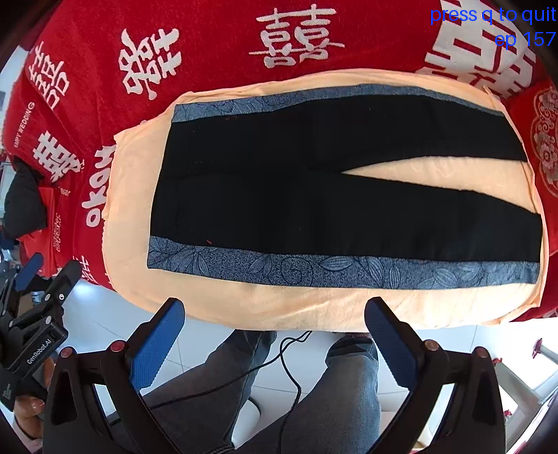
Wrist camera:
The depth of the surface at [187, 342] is 91.1 cm.
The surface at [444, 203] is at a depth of 25.2 cm.
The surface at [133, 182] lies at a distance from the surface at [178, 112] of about 20.8 cm.
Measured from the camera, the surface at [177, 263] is 33.8 cm away.
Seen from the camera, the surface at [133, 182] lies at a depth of 44.0 cm.
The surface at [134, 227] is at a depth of 42.1 cm.
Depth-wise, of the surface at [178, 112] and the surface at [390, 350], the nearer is the surface at [390, 350].
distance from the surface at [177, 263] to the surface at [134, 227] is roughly 19.3 cm
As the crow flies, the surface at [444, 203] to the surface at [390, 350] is 28.0 cm.
